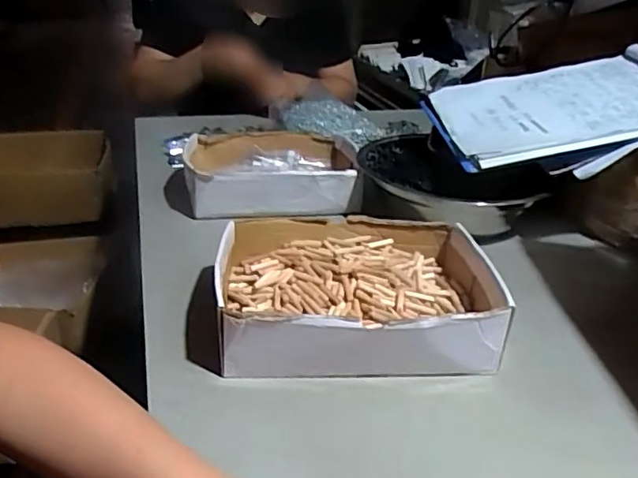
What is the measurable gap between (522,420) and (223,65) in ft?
3.426

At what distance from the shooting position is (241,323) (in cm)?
44.9

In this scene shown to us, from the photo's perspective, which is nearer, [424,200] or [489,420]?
[489,420]

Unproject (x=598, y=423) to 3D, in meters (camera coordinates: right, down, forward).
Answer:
(0.219, 0.145, 0.469)

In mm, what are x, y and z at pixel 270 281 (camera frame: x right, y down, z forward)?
(-48, 41, 566)

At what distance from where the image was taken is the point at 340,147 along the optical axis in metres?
0.901

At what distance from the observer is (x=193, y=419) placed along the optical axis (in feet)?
1.466

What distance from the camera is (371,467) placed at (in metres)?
0.411

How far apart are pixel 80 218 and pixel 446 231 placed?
3.199 ft

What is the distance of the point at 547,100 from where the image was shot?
75.6cm

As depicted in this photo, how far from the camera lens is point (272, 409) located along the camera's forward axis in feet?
1.486

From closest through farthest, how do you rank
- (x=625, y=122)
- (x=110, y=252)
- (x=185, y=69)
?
(x=625, y=122)
(x=110, y=252)
(x=185, y=69)

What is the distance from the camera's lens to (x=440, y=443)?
17.01 inches

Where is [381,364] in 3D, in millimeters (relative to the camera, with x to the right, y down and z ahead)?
(52, 104, 484)

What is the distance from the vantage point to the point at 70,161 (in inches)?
52.85

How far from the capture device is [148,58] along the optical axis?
1381 mm

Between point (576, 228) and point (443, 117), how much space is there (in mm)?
218

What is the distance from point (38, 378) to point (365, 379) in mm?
256

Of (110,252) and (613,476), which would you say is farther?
(110,252)

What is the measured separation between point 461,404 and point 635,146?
0.373 m

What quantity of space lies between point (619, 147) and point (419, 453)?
42.5 cm

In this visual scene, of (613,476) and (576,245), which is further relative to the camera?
(576,245)

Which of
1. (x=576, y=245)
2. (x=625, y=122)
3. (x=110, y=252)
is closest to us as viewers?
(x=625, y=122)
